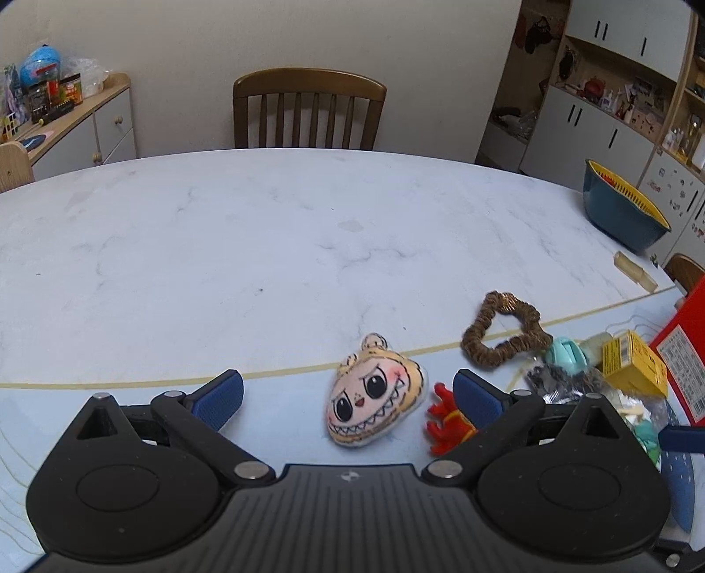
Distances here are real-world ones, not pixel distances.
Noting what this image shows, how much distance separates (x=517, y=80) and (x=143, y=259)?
10.595 feet

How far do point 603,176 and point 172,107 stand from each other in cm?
112.2

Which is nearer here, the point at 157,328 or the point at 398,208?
the point at 157,328

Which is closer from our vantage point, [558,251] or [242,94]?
[558,251]

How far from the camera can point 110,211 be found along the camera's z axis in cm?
25.3

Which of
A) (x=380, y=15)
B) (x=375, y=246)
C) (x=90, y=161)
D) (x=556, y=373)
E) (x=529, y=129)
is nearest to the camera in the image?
(x=556, y=373)

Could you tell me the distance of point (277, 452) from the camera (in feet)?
0.472

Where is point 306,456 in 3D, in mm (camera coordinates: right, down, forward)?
(-20, 78, 144)

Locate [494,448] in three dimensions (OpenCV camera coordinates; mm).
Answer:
(34, 36, 66)

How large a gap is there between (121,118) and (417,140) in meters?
1.006

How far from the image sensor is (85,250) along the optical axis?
214 mm

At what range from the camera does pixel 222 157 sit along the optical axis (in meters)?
0.350

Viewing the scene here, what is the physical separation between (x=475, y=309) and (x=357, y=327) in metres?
0.095

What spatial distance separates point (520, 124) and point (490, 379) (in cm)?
286.0

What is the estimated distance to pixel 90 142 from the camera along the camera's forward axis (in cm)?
48.5

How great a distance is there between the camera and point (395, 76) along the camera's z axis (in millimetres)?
921

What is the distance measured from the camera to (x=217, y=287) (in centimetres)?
21.1

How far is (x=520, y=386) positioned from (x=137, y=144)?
1.143m

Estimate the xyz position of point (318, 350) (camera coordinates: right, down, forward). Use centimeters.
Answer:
(-1.8, 3.3, 19.0)

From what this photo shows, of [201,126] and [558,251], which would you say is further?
[201,126]

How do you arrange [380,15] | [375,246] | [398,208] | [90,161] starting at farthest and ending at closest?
[380,15] → [90,161] → [398,208] → [375,246]

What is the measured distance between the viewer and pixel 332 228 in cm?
27.6

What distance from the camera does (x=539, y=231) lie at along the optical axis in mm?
351
